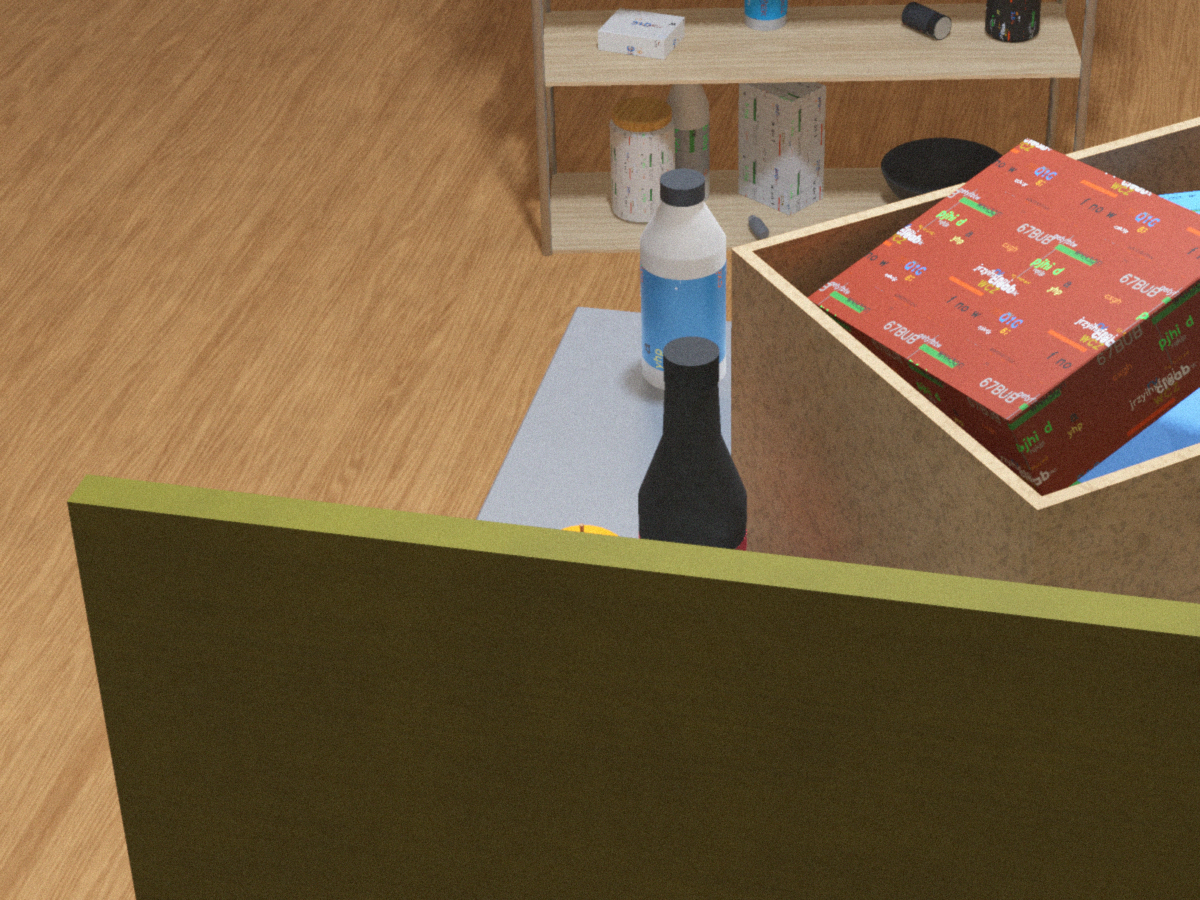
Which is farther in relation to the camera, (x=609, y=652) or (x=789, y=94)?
(x=789, y=94)

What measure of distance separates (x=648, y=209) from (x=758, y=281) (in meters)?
1.983

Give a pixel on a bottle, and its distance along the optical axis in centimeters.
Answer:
[681, 272], 168.8 centimeters

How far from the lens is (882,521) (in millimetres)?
1383

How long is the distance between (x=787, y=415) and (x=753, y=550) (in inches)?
4.90

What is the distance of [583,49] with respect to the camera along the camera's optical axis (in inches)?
130.59

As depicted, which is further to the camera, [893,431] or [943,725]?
[893,431]

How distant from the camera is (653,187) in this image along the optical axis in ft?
11.127

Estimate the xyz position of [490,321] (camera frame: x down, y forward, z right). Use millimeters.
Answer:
(-164, 3233, -140)

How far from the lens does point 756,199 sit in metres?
3.469

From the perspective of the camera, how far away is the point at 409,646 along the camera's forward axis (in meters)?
1.021

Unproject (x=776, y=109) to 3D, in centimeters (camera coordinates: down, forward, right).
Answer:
(-45.2, 336.7, 23.4)

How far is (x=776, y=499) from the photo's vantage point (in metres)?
1.496

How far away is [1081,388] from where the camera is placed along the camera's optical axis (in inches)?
51.35

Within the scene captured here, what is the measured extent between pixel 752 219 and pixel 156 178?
2.810ft

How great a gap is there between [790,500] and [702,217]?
0.917 ft

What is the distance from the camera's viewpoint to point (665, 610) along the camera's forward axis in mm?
981

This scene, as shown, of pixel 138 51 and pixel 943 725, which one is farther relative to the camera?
pixel 138 51
